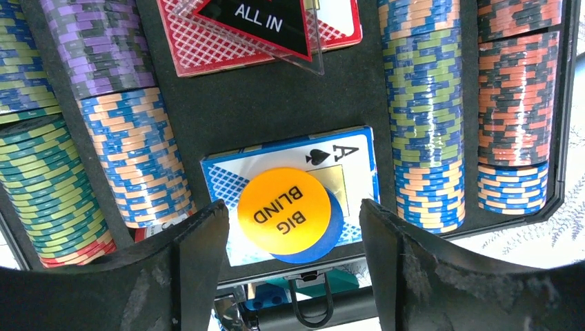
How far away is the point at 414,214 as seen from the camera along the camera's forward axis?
16.9cm

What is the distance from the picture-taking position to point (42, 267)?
0.569 ft

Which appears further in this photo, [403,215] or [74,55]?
[403,215]

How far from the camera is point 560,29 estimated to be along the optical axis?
0.493 ft

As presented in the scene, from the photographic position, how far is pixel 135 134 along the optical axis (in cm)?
14.0

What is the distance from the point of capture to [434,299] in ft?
0.226

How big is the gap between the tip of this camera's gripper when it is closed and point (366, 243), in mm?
39

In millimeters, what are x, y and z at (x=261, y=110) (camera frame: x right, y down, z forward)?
(-18, -30, 156)

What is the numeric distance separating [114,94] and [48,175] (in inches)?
2.19

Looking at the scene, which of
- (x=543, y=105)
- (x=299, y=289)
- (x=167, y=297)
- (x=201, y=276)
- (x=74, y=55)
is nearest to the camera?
(x=167, y=297)

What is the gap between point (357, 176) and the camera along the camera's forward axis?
6.34 inches

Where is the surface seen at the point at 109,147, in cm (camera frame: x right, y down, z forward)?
(-8.8, -1.0, 14.0)

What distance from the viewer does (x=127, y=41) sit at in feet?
0.441

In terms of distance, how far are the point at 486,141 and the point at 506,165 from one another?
18mm

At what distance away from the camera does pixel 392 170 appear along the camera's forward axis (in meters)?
0.171

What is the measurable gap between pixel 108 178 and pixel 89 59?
0.056 meters

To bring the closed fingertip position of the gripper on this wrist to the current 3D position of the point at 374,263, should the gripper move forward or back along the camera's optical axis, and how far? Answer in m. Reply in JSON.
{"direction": "back", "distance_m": 0.028}

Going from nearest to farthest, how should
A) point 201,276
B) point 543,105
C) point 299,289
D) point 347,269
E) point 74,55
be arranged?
1. point 201,276
2. point 74,55
3. point 543,105
4. point 299,289
5. point 347,269

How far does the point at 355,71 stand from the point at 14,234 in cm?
20.9

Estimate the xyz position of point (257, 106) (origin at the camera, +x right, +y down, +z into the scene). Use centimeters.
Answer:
(-2.0, -3.2, 15.5)

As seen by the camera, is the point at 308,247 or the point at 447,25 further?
the point at 308,247

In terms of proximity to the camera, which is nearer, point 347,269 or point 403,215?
point 403,215

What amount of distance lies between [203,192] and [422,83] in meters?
0.128

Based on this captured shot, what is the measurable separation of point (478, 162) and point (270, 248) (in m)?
0.132

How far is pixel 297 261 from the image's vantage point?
0.168 meters

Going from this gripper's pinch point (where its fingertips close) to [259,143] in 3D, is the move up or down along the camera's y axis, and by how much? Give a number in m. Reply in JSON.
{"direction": "up", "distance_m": 0.032}

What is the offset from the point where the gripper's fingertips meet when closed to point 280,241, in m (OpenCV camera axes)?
(-0.007, 0.021, 0.011)
